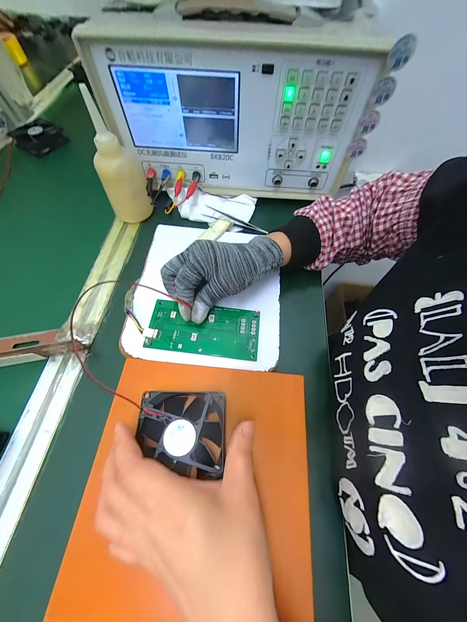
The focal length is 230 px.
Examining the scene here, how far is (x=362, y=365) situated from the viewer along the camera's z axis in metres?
0.212

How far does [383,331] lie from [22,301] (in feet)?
2.001

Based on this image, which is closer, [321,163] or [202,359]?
[202,359]

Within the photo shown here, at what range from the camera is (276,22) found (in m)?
0.264

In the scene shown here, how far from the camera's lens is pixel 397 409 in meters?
0.178

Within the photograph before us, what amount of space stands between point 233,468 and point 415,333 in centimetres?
18.1

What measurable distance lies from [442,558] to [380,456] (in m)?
0.053

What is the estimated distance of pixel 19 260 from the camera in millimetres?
443

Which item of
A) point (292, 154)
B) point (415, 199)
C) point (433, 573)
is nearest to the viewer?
point (433, 573)

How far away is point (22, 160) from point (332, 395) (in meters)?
0.702

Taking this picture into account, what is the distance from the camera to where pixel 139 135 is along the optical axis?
13.22 inches

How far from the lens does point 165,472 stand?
17.1 cm

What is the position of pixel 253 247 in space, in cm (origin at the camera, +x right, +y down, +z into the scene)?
(2.4, -7.6, 27.2)

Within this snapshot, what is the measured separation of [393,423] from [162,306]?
261mm

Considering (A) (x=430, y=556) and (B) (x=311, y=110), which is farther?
(B) (x=311, y=110)

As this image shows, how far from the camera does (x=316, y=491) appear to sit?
0.226m

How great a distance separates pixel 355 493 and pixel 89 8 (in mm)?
745

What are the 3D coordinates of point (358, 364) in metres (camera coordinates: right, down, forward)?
(0.117, 0.049, 0.218)

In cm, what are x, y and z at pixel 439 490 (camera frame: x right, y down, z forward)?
(12.6, 10.9, 14.3)

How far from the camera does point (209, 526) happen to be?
5.99 inches

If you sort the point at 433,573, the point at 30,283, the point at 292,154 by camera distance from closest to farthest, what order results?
the point at 433,573
the point at 292,154
the point at 30,283

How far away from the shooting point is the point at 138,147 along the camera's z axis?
1.147 feet
